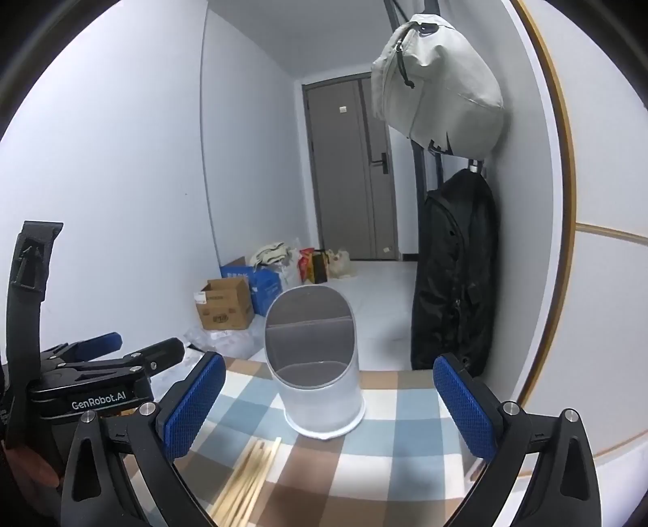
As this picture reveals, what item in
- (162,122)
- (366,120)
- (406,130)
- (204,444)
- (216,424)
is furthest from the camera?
(366,120)

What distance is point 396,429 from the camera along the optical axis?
27.9cm

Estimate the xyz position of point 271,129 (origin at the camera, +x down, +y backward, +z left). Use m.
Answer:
(-1.323, -1.831, 0.512)

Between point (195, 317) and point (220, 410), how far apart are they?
103.2cm

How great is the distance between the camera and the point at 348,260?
2180 millimetres

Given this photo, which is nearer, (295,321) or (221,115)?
(295,321)

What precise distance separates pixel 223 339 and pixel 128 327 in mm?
473

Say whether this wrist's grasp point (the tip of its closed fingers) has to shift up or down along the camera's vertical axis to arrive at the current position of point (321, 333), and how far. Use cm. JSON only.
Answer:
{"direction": "down", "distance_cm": 2.6}

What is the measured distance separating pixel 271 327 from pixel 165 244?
1.049m

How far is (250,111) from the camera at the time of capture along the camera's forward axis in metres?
1.523

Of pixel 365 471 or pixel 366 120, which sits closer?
pixel 365 471

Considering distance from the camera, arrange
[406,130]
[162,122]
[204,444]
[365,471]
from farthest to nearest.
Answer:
1. [162,122]
2. [406,130]
3. [204,444]
4. [365,471]

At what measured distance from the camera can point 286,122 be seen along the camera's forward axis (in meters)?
2.025

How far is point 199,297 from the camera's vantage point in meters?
1.126

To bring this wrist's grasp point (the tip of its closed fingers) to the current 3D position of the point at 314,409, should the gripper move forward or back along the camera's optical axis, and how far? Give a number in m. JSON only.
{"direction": "forward", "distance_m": 0.128}

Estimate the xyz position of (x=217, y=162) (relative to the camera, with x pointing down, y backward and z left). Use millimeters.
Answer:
(-737, -1301, 699)

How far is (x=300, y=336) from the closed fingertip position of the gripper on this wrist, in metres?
0.177

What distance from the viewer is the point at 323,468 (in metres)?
0.237

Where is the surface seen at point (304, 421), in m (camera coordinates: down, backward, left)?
(0.171, -0.271, 0.032)

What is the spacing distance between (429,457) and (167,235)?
1.286 metres

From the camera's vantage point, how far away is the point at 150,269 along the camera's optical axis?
0.930m

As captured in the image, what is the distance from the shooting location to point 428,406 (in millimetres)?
306

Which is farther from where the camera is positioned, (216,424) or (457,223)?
(457,223)

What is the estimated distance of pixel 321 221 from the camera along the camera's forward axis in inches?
103.81

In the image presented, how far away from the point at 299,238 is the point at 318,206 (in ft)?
1.464

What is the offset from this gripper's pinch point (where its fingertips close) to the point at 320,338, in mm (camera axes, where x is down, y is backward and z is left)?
(32, -171, 14)

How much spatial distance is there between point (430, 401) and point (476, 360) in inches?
6.49
